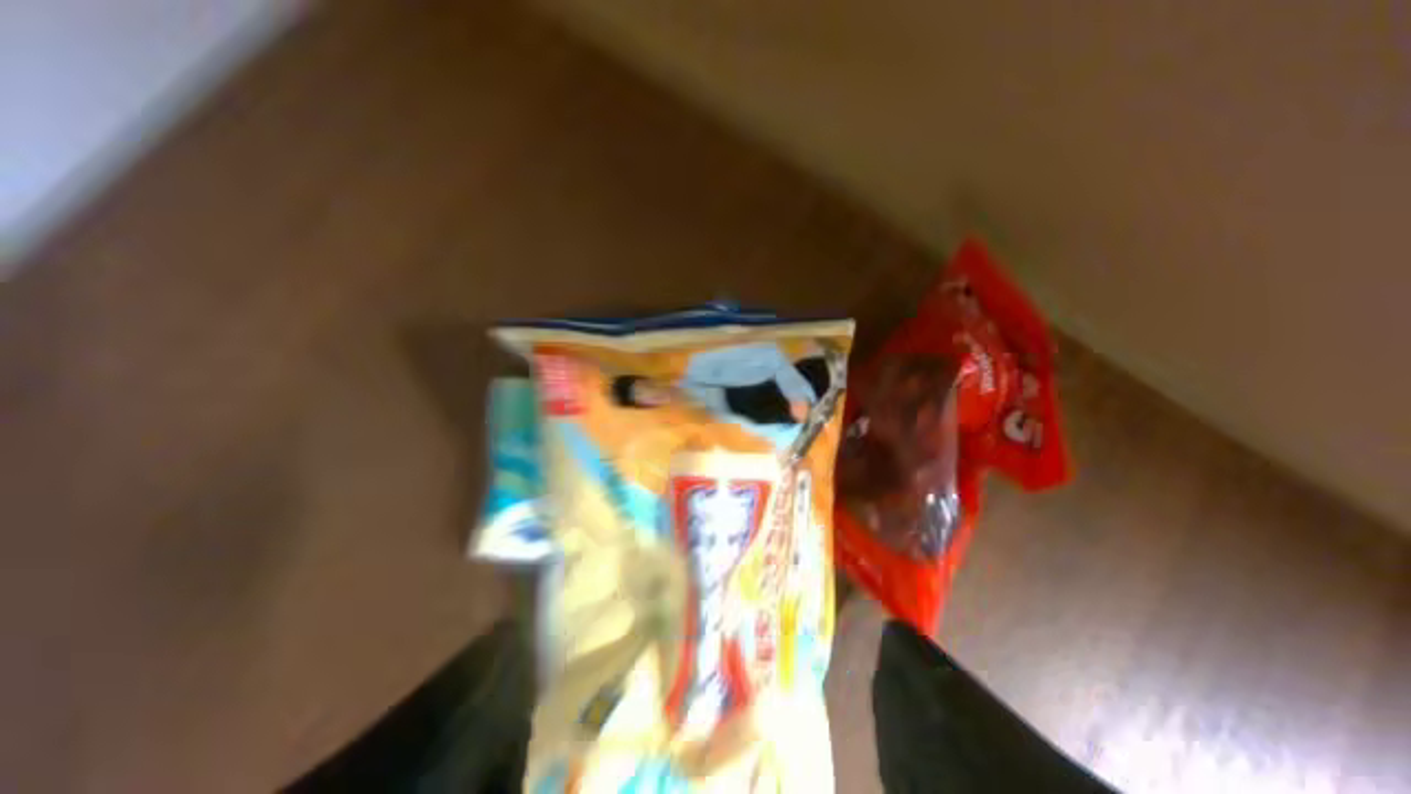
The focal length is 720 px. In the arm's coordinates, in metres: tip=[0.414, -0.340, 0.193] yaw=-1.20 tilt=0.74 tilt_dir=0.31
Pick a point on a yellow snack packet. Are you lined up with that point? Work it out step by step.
Yellow snack packet: pixel (684, 550)
Where the gripper would land if it went straight down: (677, 638)
Gap right in the picture ≈ 0.001 m
Gap up in the picture ≈ 0.027 m
Picture right, in the arm's axes = (cos(yaw), sin(yaw)) = (cos(-1.20), sin(-1.20)) = (0.362, -0.932)
Picture up, in the arm's axes = (-sin(yaw), cos(yaw)) = (0.932, 0.362)
Move = gap right × picture right + gap up × picture up = 0.001 × (0.362, -0.932) + 0.027 × (0.932, 0.362) = (0.026, 0.009) m
New position = tip + move = (0.414, -0.340) + (0.026, 0.009) = (0.440, -0.331) m
Distance to move = √(0.026² + 0.009²) = 0.028 m
Lined up (within 0.02 m)? 0.028 ≥ 0.02, so no
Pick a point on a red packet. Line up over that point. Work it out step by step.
Red packet: pixel (949, 442)
Where the gripper would land if it went straight down: (677, 638)
Gap right in the picture ≈ 0.106 m
Gap up in the picture ≈ 0.074 m
Picture right, in the arm's axes = (cos(yaw), sin(yaw)) = (cos(-1.20), sin(-1.20)) = (0.362, -0.932)
Picture up, in the arm's axes = (-sin(yaw), cos(yaw)) = (0.932, 0.362)
Move = gap right × picture right + gap up × picture up = 0.106 × (0.362, -0.932) + 0.074 × (0.932, 0.362) = (0.107, -0.072) m
New position = tip + move = (0.414, -0.340) + (0.107, -0.072) = (0.521, -0.412) m
Distance to move = √(0.107² + (-0.072)²) = 0.129 m
Lined up before the move (within 0.02 m)? 0.129 ≥ 0.02, so no
